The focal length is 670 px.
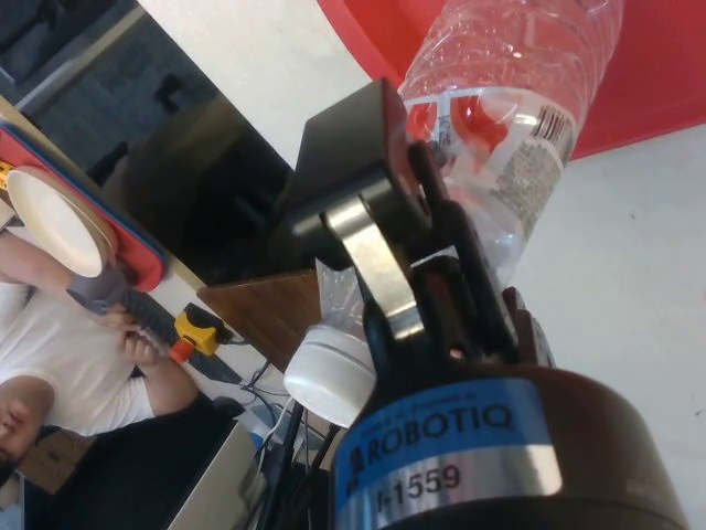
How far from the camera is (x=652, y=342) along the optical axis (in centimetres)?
57.0

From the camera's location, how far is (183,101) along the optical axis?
6.922 ft

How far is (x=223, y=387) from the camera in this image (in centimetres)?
165.9

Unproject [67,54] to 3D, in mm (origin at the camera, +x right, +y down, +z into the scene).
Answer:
(-565, -439, 1332)

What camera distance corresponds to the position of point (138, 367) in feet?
5.426

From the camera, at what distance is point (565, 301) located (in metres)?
0.588

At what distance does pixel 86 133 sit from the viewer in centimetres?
265.4

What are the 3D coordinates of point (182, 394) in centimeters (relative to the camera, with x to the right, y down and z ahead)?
(-43.8, 29.7, 171.1)

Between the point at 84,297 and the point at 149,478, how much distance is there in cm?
77.4

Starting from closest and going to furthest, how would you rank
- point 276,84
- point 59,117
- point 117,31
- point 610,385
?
point 276,84 < point 610,385 < point 117,31 < point 59,117

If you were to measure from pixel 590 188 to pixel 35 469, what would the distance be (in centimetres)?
300.7

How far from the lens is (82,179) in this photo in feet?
3.650

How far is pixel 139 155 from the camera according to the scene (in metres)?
1.508

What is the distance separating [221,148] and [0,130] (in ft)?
2.058

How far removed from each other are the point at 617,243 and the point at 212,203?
129.3 cm

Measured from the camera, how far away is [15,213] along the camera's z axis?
4.378ft

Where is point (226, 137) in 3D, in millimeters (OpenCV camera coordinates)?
(-316, -345, 1658)

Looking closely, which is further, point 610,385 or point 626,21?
point 610,385

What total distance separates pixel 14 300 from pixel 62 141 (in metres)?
1.509

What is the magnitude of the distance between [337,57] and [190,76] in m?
1.617

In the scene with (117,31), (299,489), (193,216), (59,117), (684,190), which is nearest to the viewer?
(684,190)

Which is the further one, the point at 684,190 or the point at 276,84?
the point at 276,84

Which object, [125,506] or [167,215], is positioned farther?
[125,506]
